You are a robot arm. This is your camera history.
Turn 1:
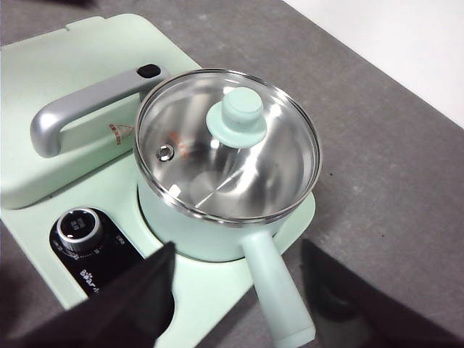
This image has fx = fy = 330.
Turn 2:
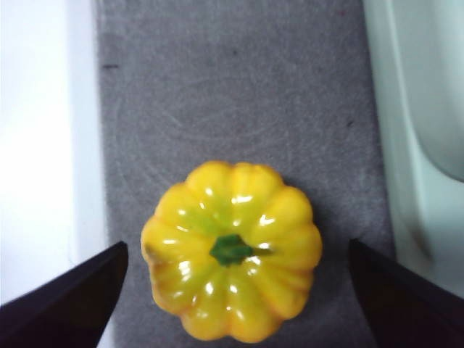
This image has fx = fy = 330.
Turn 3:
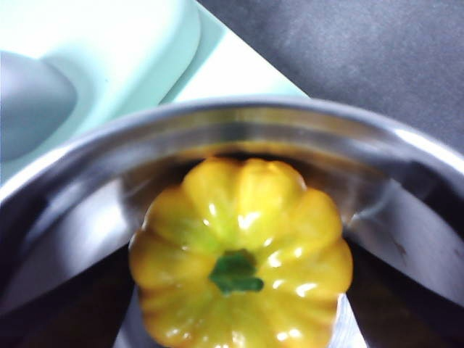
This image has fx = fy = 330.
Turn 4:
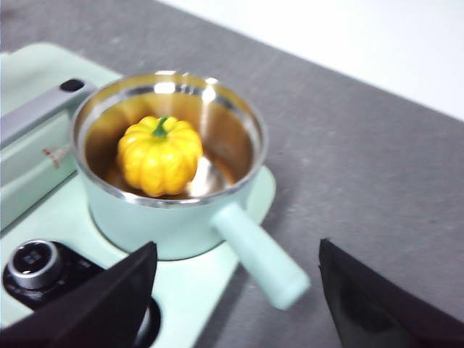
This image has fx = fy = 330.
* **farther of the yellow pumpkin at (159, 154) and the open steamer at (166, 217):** the yellow pumpkin
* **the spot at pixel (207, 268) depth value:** 11.3 inches
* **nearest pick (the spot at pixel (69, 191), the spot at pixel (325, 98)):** the spot at pixel (69, 191)
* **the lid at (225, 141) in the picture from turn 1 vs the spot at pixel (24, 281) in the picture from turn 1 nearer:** the lid at (225, 141) in the picture from turn 1
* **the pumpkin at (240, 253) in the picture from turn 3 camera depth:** 4.3 inches
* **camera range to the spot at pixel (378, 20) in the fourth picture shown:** 22.8 inches
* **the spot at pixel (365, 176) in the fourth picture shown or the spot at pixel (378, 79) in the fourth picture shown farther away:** the spot at pixel (378, 79) in the fourth picture shown
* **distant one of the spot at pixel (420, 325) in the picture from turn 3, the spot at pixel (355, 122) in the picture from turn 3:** the spot at pixel (355, 122) in the picture from turn 3
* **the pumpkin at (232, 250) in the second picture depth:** 5.1 inches
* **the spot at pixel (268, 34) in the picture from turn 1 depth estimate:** 24.7 inches
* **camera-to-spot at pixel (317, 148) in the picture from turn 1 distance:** 11.3 inches
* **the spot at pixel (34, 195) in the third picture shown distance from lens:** 4.5 inches
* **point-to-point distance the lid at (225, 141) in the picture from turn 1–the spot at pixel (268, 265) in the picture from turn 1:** 3.9 inches
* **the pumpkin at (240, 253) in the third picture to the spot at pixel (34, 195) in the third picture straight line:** 2.9 inches
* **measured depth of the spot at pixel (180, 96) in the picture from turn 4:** 13.0 inches
